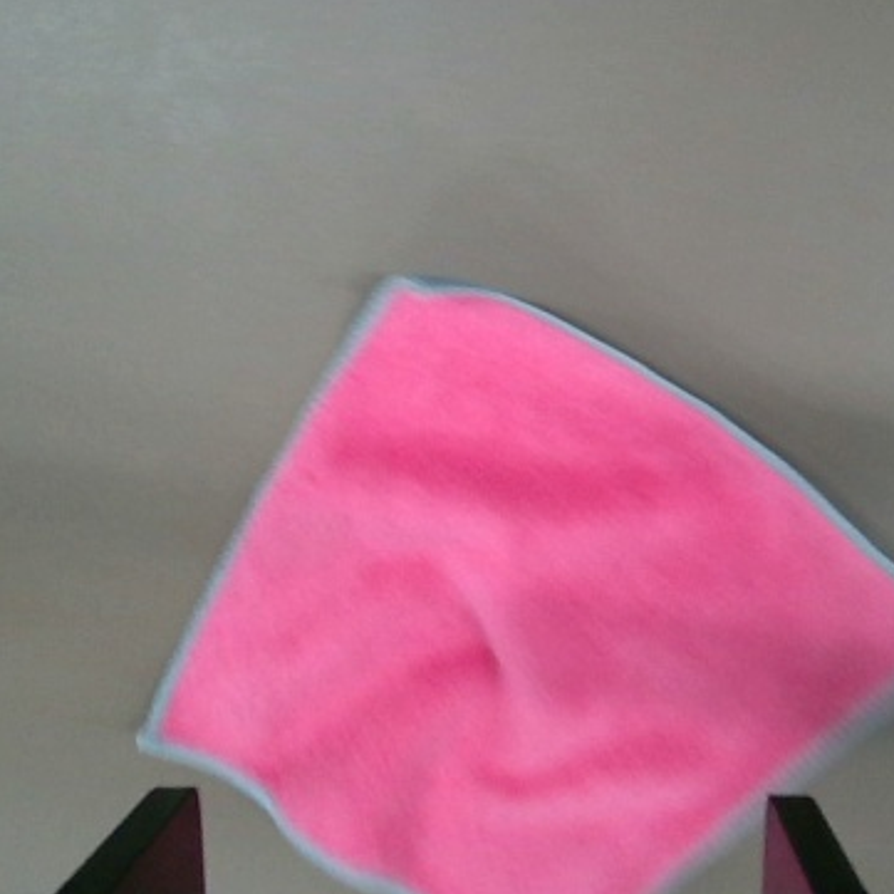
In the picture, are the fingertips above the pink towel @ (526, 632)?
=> No.
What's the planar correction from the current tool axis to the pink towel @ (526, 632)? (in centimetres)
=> The in-plane displacement from the gripper axis to the pink towel @ (526, 632) amounts to 0.2 cm right and 2.4 cm down.
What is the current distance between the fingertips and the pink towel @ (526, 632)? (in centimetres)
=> The gap from the gripper tips to the pink towel @ (526, 632) is around 18.8 cm.
